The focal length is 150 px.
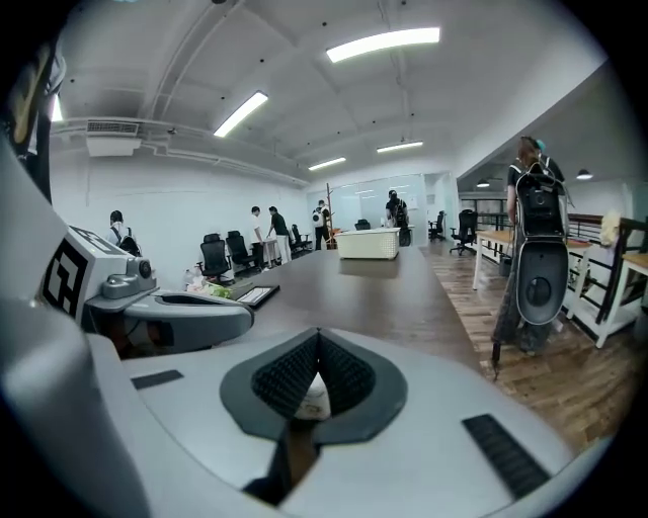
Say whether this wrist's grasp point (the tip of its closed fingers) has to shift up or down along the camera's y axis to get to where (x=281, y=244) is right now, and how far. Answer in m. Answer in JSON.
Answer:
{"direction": "up", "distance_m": 0.326}

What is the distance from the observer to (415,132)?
10.884 feet

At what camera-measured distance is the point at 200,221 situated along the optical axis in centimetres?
283.3

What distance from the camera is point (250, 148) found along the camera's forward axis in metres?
3.478

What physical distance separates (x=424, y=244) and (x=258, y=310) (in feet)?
16.813

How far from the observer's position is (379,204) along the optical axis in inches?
183.16

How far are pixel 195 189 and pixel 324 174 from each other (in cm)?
426.4

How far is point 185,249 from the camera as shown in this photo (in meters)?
2.543

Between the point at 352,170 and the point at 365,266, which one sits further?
the point at 352,170

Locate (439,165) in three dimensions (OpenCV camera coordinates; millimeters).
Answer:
(3482, -2677, 3504)

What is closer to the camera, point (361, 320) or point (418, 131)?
point (361, 320)

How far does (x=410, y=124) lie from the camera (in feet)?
10.138

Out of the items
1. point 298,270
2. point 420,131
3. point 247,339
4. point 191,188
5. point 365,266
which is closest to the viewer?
point 247,339

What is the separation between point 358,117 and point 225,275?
505.0cm

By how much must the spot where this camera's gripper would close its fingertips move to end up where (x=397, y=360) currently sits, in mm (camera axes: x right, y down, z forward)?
(43, -1, -45)

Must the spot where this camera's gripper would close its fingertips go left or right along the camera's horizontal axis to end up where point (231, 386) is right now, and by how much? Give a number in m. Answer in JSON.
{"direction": "left", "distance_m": 0.026}

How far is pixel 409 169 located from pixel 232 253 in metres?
5.494

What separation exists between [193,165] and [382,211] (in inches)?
208.87

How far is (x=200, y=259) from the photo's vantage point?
2.823 m

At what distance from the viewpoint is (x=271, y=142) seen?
3731 mm

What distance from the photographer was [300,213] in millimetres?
5735

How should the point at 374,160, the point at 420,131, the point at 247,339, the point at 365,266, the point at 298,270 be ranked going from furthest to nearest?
1. the point at 374,160
2. the point at 420,131
3. the point at 298,270
4. the point at 365,266
5. the point at 247,339

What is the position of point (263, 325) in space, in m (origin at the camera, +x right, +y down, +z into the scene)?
(-0.138, 0.164, 0.328)

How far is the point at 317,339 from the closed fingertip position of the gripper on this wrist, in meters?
0.011

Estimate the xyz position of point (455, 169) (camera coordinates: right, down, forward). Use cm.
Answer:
(387.6, -251.9, 329.6)

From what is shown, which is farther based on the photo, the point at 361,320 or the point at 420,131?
the point at 420,131

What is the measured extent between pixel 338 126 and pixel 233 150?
2831mm
